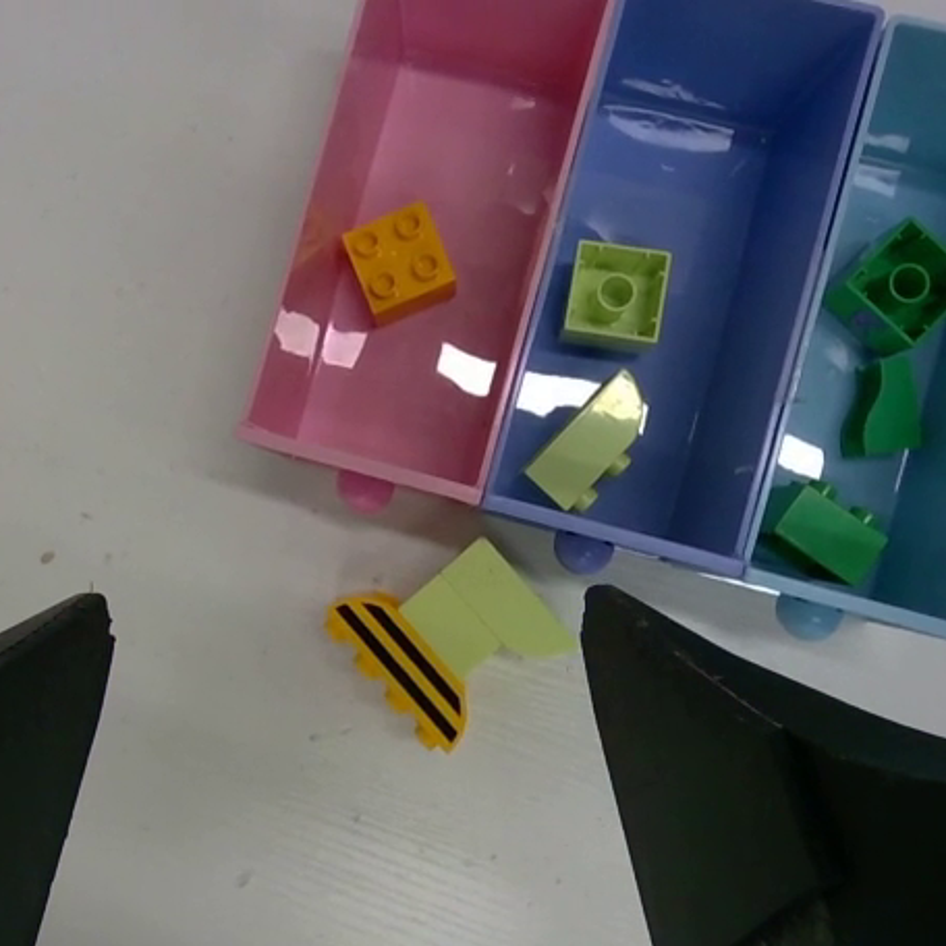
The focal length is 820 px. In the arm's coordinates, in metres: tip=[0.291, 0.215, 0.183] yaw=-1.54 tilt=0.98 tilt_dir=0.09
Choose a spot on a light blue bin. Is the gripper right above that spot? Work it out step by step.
Light blue bin: pixel (942, 156)
Going straight down, the gripper lands at: (392, 600)
Gap right in the image ≈ 0.193 m
Gap up in the image ≈ 0.150 m
Image right, in the arm's axes = (cos(yaw), sin(yaw)) = (cos(-1.54), sin(-1.54)) = (0.031, -1.000)
Image up, in the arm's axes = (-sin(yaw), cos(yaw)) = (1.000, 0.031)
Move = gap right × image right + gap up × image up = 0.193 × (0.031, -1.000) + 0.150 × (1.000, 0.031) = (0.156, -0.188) m
Goal = tip + move = (0.291, 0.215) + (0.156, -0.188) = (0.447, 0.027) m
Distance to move = √(0.156² + (-0.188)²) = 0.244 m
Lined up (within 0.02 m)? 0.244 ≥ 0.02, so no
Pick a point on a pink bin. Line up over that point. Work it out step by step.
Pink bin: pixel (463, 94)
Going straight down, the gripper lands at: (392, 600)
Gap right in the image ≈ 0.028 m
Gap up in the image ≈ 0.189 m
Image right, in the arm's axes = (cos(yaw), sin(yaw)) = (cos(-1.54), sin(-1.54)) = (0.031, -1.000)
Image up, in the arm's axes = (-sin(yaw), cos(yaw)) = (1.000, 0.031)
Move = gap right × image right + gap up × image up = 0.028 × (0.031, -1.000) + 0.189 × (1.000, 0.031) = (0.190, -0.022) m
Goal = tip + move = (0.291, 0.215) + (0.190, -0.022) = (0.481, 0.193) m
Distance to move = √(0.190² + (-0.022)²) = 0.191 m
Lined up already (within 0.02 m)? 0.191 ≥ 0.02, so no
